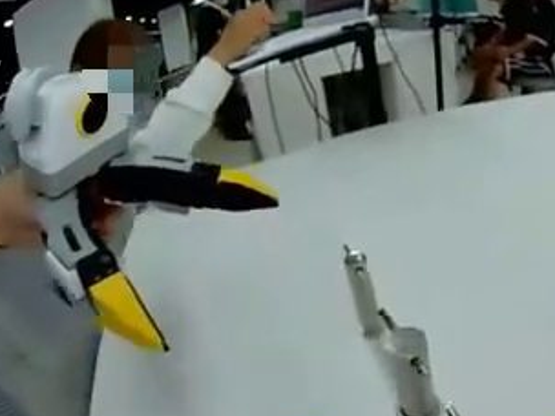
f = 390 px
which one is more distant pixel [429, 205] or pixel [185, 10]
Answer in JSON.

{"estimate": "pixel [185, 10]"}

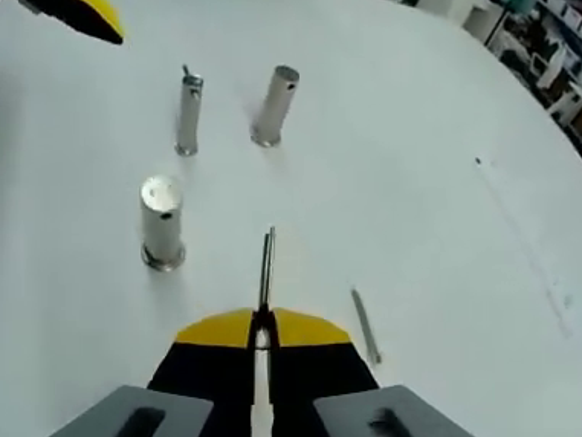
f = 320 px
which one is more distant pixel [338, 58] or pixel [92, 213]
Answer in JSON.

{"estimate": "pixel [338, 58]"}

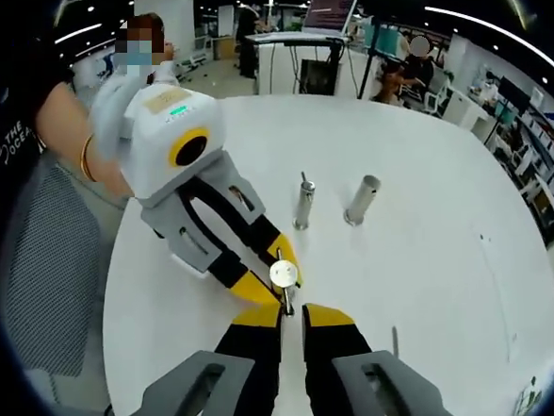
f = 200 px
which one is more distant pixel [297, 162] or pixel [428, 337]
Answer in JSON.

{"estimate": "pixel [297, 162]"}

